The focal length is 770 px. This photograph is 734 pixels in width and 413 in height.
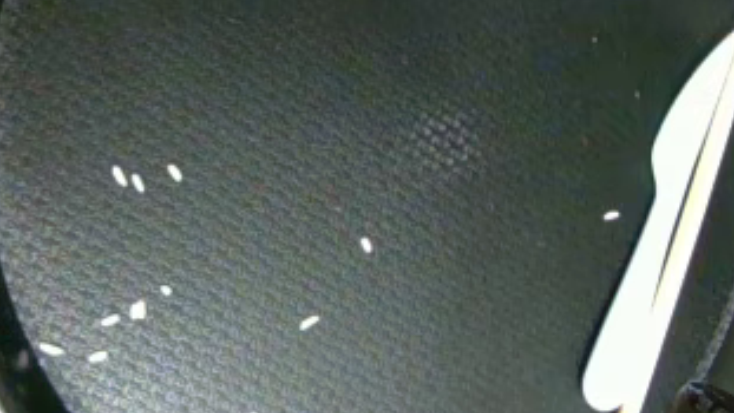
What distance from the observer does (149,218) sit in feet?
0.821

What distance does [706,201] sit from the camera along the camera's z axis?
350 millimetres

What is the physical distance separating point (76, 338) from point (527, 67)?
19.6 cm

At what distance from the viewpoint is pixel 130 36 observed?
9.60 inches

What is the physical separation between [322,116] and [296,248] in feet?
0.157

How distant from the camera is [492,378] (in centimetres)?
30.9

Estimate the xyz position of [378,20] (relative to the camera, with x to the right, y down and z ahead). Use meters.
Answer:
(0.004, -0.069, 0.280)

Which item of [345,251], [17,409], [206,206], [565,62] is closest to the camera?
[17,409]

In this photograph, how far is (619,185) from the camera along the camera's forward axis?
1.082 ft

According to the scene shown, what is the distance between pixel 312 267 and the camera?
27.5cm

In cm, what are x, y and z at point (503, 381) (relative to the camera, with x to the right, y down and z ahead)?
(5.3, 6.8, 31.1)

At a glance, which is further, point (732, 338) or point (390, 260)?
point (732, 338)

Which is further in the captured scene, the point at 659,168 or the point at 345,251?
the point at 659,168

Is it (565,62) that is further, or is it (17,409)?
(565,62)

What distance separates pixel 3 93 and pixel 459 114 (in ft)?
0.534

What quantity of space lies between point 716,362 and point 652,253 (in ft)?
0.206

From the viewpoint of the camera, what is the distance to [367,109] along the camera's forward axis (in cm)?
28.0

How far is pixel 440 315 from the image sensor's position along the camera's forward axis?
29.8cm

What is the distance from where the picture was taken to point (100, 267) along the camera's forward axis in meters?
0.244

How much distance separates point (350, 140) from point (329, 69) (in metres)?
0.027

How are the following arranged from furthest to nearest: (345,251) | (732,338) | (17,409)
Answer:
(732,338) → (345,251) → (17,409)

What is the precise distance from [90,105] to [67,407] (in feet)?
0.319

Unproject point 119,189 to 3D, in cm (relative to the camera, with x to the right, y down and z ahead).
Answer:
(-8.1, -0.5, 24.5)
